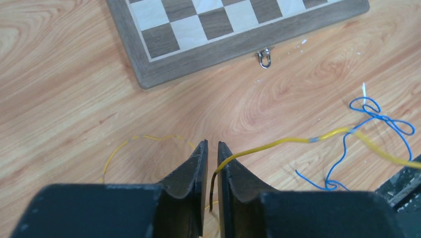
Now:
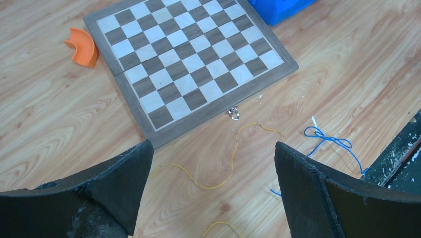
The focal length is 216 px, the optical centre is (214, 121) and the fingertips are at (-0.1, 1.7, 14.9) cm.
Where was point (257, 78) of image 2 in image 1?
[310, 11]
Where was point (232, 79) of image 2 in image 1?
[274, 5]
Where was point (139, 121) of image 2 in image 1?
[126, 40]
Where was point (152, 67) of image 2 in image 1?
out of view
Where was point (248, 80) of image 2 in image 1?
[297, 12]
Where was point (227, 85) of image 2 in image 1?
[267, 13]
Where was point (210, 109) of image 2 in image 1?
[235, 44]
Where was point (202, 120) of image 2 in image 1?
[221, 59]
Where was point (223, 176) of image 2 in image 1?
[235, 142]
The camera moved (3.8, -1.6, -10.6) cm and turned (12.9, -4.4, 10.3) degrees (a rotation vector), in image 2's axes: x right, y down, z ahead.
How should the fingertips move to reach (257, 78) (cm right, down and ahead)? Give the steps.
Match in image 1: (310, 11)
Lens distortion: small
Without the rotation = (310, 11) rotated by (-12.9, 4.4, -10.3) degrees = (305, 49)
Shift in x = 305 - 257 = 48 px
Pixels from centre = 305 - 214 = 91 px
Depth = (focal length * move right - pixels from centre * move ahead) / shift = (216 * 3.8 - 91 * (-10.6)) / 48 = (820.8 - (-964.6)) / 48 = 1785.4 / 48 = 37.2 cm
Right of the camera = (x - centre x) * depth / focal length = (257 - 214) * 37.2 / 216 = 7.4 cm
Down from the camera = (y - centre y) * depth / focal length = (78 - 121) * 37.2 / 216 = -7.4 cm
Offset = (right, down, depth) - fingertips = (7.4, -7.4, 37.2) - (-0.1, 1.7, 14.9) = (7.5, -9.1, 22.3) cm
Between the fingers? no
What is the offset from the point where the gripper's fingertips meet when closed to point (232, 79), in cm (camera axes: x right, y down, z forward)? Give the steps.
Match in image 1: (274, 5)
Lens distortion: small
Without the rotation = (274, 5) rotated by (-12.9, 4.4, -10.3) degrees = (270, 51)
Shift in x = 270 - 232 = 38 px
Pixels from centre = 270 - 214 = 56 px
Depth = (focal length * move right - pixels from centre * move ahead) / shift = (216 * 3.8 - 56 * (-10.6)) / 38 = (820.8 - (-593.6)) / 38 = 1414.4 / 38 = 37.2 cm
Right of the camera = (x - centre x) * depth / focal length = (232 - 214) * 37.2 / 216 = 3.1 cm
Down from the camera = (y - centre y) * depth / focal length = (79 - 121) * 37.2 / 216 = -7.2 cm
Offset = (right, down, depth) - fingertips = (3.1, -7.2, 37.2) - (-0.1, 1.7, 14.9) = (3.2, -8.9, 22.3) cm
Between the fingers? no
